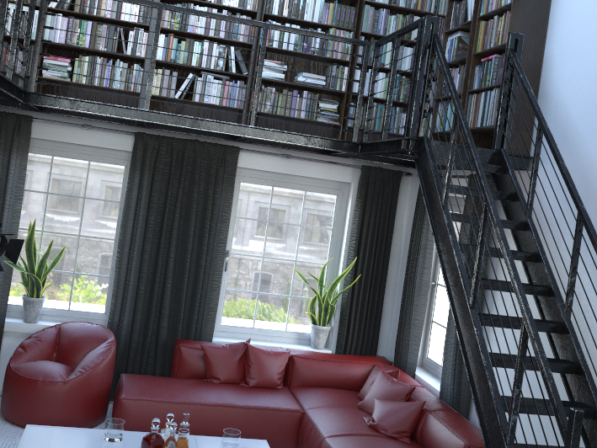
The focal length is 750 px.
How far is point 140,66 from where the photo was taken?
6561 millimetres

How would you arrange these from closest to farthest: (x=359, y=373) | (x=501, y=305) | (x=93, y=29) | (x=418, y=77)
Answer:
(x=418, y=77) → (x=501, y=305) → (x=93, y=29) → (x=359, y=373)

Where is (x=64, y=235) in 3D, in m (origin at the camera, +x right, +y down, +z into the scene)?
(-2.10, 0.10, 6.69)

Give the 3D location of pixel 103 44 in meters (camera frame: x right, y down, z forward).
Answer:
(-1.65, -1.52, 6.25)

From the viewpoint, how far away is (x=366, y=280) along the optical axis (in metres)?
7.06

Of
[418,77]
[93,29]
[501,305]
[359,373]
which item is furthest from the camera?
[359,373]

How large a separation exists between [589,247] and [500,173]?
80 centimetres

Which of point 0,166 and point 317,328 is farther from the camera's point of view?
point 317,328

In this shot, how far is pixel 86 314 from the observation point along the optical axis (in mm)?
6750

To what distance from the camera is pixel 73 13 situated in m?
6.20

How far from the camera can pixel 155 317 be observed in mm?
6692

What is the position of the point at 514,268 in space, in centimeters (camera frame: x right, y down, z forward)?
(105, 21, 363)

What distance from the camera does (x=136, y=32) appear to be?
629cm

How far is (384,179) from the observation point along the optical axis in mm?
7035

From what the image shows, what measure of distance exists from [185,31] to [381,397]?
3.46m

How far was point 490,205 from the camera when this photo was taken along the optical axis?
3903 mm

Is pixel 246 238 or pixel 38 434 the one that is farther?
pixel 246 238

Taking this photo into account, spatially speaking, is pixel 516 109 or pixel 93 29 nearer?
pixel 516 109

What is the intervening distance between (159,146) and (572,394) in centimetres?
403

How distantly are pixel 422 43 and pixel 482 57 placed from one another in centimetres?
94

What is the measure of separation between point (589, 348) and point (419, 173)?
58.7 inches

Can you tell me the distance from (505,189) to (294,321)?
114 inches

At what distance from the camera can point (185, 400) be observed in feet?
19.1
